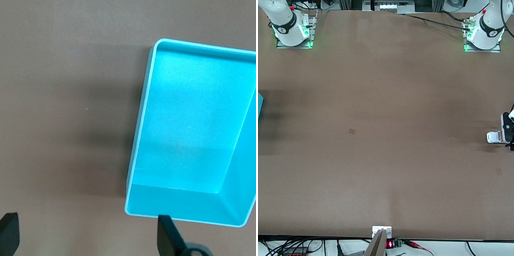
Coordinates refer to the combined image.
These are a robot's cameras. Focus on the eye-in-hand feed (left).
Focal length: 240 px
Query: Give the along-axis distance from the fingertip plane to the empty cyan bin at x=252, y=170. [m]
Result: About 0.277 metres.
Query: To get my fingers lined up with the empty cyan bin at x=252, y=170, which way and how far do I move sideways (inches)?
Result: 11.5 inches to the right.
